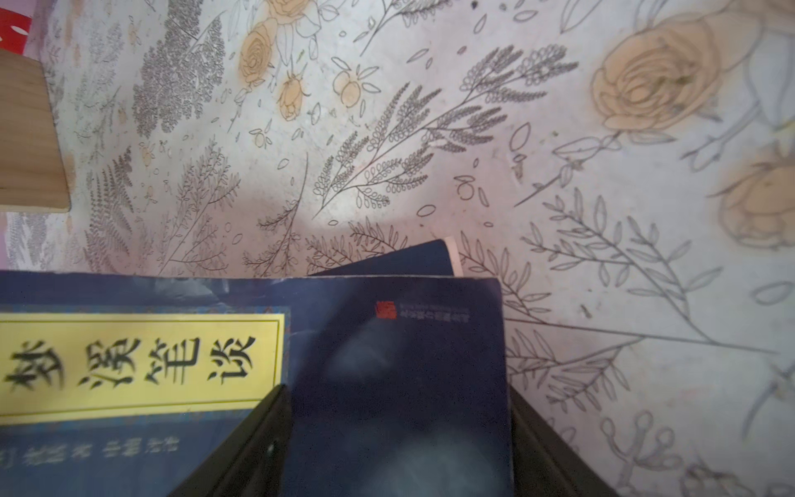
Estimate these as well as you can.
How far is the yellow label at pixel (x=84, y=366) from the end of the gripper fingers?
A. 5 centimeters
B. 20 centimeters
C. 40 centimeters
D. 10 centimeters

D

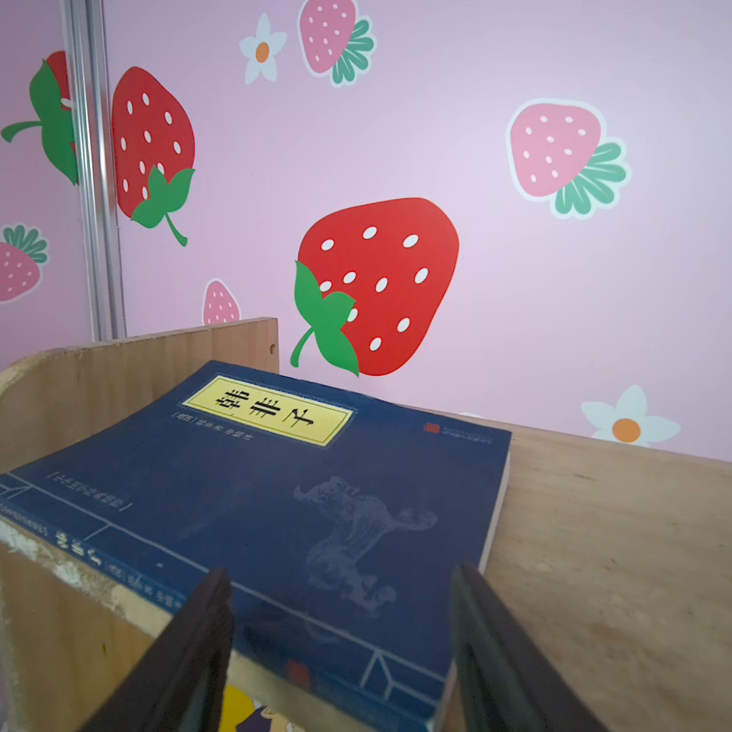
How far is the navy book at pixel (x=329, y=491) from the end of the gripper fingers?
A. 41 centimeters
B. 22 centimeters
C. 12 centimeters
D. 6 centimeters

D

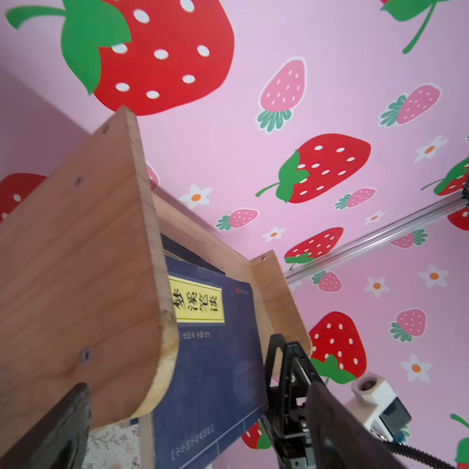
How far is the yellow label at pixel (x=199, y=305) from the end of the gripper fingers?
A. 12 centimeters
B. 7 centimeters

A

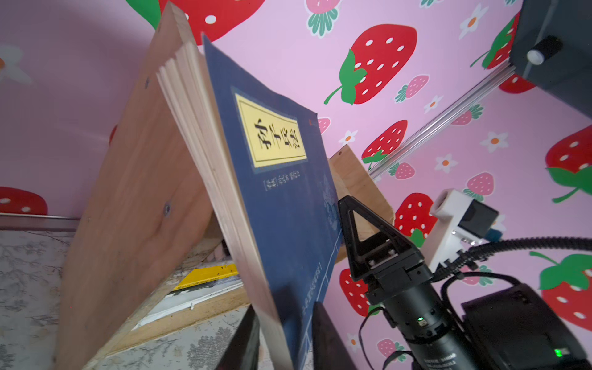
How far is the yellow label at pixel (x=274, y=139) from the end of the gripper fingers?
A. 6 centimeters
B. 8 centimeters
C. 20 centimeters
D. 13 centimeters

B

